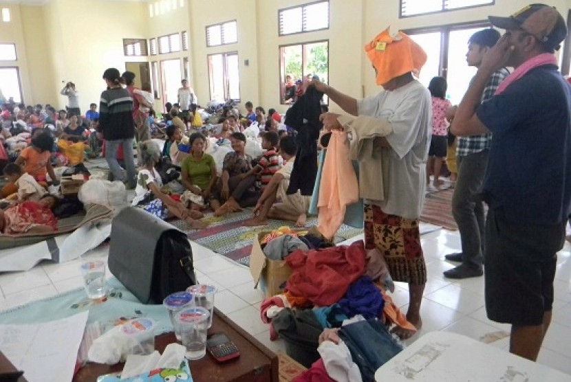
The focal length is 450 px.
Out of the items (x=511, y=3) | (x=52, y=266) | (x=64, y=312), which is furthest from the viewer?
(x=511, y=3)

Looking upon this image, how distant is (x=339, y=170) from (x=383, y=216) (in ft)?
1.00

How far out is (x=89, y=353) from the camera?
1.28m

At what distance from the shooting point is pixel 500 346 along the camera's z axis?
2.13 metres

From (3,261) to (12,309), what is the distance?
1.69m

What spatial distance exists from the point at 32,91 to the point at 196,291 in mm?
16098

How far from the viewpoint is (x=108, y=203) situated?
4.20m

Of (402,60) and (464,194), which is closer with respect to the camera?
(402,60)

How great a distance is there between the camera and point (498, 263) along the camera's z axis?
1.51 metres

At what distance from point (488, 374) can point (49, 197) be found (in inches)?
169

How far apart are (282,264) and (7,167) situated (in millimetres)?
3634

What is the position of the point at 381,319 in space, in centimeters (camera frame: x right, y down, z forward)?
(43, 58, 204)

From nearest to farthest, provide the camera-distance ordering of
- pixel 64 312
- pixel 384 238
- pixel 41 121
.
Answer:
pixel 64 312, pixel 384 238, pixel 41 121

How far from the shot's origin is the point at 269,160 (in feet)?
15.4

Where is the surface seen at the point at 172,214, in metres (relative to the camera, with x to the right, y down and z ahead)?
(-1.09, 0.23, 4.33)

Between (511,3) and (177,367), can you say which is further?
(511,3)

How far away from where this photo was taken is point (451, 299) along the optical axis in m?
2.62

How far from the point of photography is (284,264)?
242 centimetres

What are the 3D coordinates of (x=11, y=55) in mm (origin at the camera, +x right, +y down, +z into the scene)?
(-8891, -4384, 14633)

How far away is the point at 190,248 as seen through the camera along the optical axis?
5.69 ft

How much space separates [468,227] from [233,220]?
7.13 ft

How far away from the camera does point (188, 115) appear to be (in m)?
9.52

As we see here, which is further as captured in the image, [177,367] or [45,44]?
[45,44]
